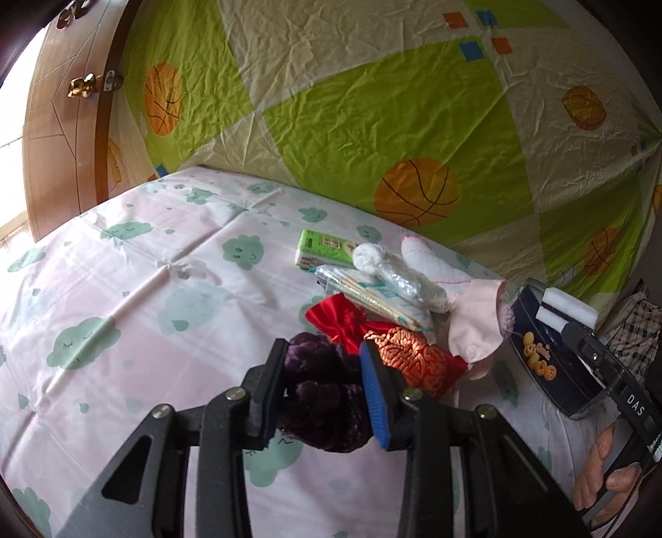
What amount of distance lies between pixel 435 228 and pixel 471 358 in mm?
349

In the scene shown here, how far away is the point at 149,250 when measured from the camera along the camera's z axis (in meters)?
0.215

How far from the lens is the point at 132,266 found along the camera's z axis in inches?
7.50

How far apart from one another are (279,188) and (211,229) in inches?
8.51

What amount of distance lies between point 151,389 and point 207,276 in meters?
0.119

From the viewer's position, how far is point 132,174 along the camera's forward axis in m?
0.494

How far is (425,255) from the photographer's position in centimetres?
28.3

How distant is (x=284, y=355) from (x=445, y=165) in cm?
40.9

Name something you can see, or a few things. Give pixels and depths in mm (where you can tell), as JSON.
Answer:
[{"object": "basketball-print sheet", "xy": [372, 104], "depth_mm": 324}, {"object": "tin", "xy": [546, 364]}, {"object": "sponge", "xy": [567, 308]}, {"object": "dark purple plush scrunchie", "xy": [323, 393], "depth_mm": 93}, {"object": "pink cloud-print sheet", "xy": [124, 290], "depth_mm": 168}, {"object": "wooden door", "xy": [62, 124]}]

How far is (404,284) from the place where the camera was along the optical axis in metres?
0.189

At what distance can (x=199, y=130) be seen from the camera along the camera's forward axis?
38.7 cm

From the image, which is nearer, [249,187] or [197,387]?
[197,387]

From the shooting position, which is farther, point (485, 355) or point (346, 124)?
point (346, 124)

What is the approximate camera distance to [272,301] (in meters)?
0.219

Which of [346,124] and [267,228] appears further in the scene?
[346,124]

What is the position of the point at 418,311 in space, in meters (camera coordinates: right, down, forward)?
(0.070, 0.021, 0.177)

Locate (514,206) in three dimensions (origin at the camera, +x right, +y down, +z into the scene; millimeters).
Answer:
(366, -147, 369)

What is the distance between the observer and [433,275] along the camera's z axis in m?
0.259
